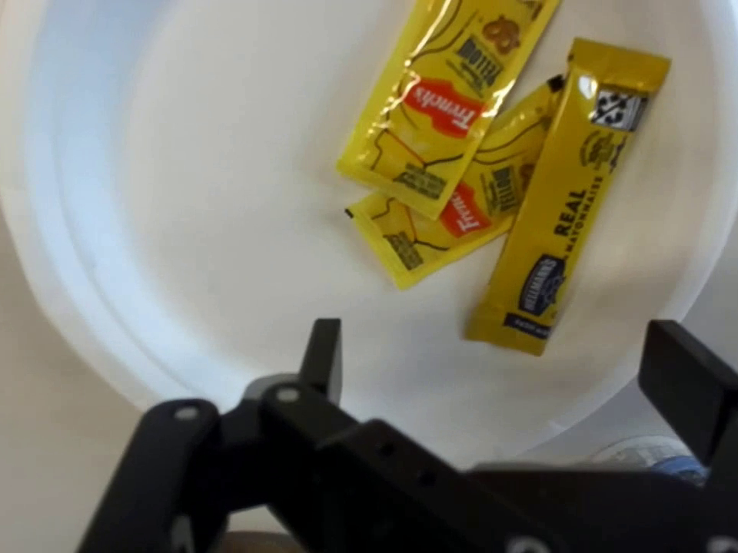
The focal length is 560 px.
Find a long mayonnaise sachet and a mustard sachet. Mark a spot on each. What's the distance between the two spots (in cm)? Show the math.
Long mayonnaise sachet: pixel (569, 206), depth ≈ 18.7 cm
Mustard sachet: pixel (453, 99), depth ≈ 17.3 cm
Gap in the image plane ≈ 5.1 cm
Depth gap = 18.7 − 17.3 = 1.4 cm
Distance = √(gap in the image plane² + depth gap²) = √(5.1² + 1.4²) = 5.3 cm
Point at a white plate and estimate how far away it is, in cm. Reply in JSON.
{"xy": [220, 191], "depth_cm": 18.8}
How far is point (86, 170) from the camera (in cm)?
18.2
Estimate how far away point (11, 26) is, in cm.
15.8
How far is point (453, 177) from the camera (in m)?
0.182
